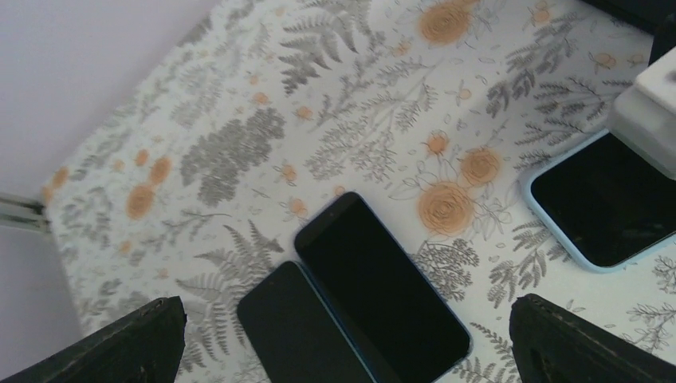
Robot, how far forward along the gripper's pointing direction is the light blue case at (540, 213) from your fingertips? A rough figure will do. Answer: 13 centimeters.
Tell me the sideways offset of the light blue case at (540, 213) relative to the end effector. A rough figure will do. Answer: For the light blue case at (540, 213): 13 centimeters right.
